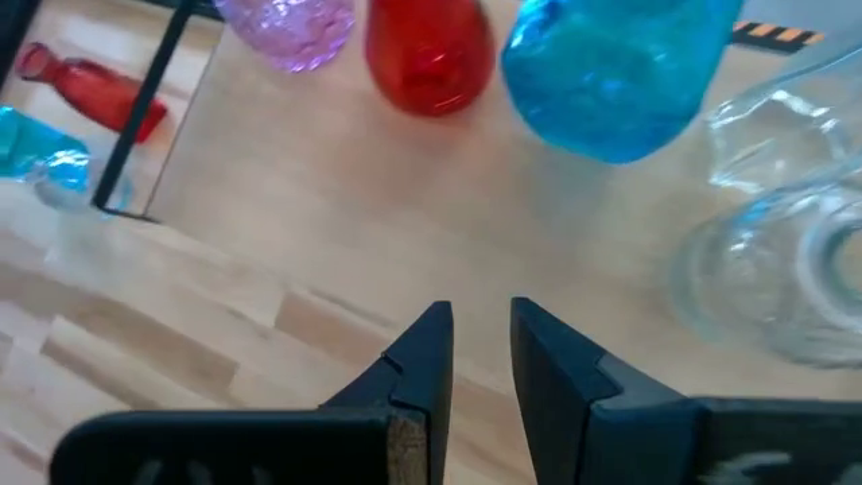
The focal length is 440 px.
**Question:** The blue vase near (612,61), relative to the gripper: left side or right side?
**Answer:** right

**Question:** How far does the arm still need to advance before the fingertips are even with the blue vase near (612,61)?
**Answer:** 2.0 in

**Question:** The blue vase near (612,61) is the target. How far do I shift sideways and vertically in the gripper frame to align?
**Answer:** right: 1.7 in, then up: 2.4 in

